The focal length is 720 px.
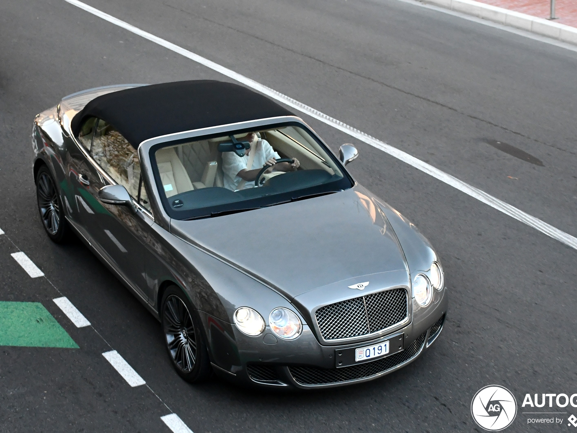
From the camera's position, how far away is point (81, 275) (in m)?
6.28

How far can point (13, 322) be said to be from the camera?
558cm

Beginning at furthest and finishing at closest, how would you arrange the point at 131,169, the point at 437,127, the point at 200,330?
the point at 437,127, the point at 131,169, the point at 200,330

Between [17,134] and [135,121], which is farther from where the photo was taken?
[17,134]

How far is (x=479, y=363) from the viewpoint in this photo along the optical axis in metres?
5.29

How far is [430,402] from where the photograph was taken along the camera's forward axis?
4.88 meters

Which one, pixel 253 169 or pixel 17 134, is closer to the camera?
pixel 253 169

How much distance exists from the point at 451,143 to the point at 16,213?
5300 mm

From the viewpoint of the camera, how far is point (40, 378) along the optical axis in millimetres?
4978

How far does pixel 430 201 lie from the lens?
7.74 m

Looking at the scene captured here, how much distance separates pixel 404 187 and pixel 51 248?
12.4ft

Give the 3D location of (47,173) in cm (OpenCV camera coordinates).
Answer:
(-224, -40, 668)

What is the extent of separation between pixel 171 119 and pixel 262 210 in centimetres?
111

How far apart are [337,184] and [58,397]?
260 centimetres

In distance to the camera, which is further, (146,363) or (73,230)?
(73,230)

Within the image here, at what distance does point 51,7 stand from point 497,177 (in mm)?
9780

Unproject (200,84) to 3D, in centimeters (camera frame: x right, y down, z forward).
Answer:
(-79, -119, 648)

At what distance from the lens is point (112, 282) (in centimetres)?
619

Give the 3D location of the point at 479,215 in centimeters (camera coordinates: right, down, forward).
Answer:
(199, -1, 750)

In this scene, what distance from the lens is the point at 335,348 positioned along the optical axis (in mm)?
4534

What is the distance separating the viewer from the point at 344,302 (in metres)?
4.58

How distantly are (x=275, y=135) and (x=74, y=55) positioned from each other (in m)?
6.82

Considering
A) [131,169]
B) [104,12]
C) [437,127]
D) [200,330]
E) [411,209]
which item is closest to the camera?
[200,330]
